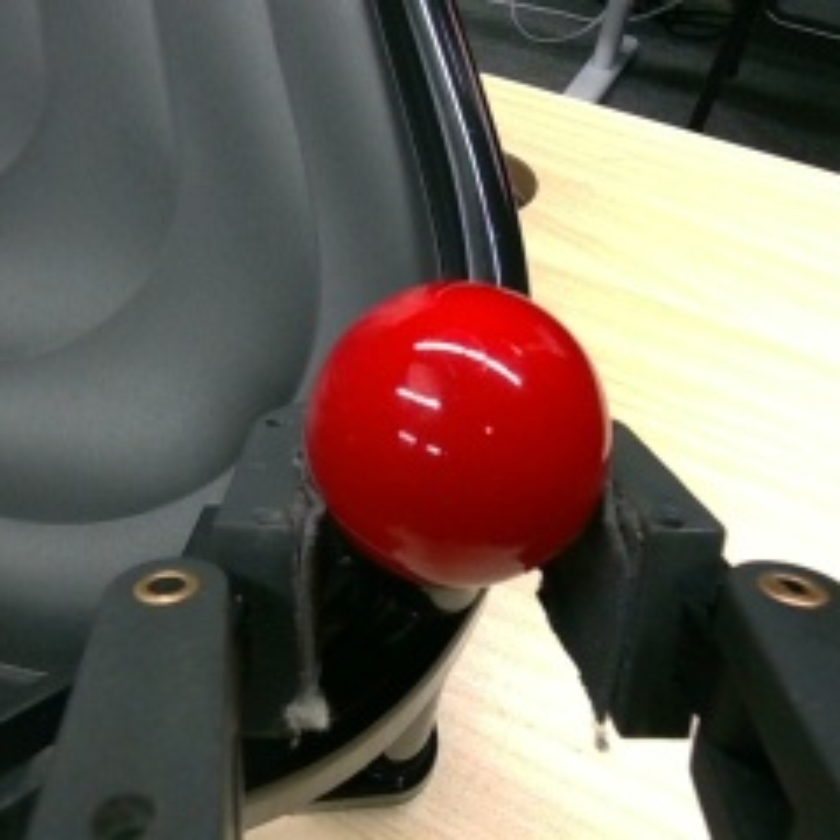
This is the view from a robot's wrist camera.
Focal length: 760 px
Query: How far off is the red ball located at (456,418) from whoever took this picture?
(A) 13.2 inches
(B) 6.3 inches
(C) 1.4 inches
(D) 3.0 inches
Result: (D) 3.0 inches
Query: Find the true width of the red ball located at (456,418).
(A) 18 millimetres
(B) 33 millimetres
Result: (B) 33 millimetres
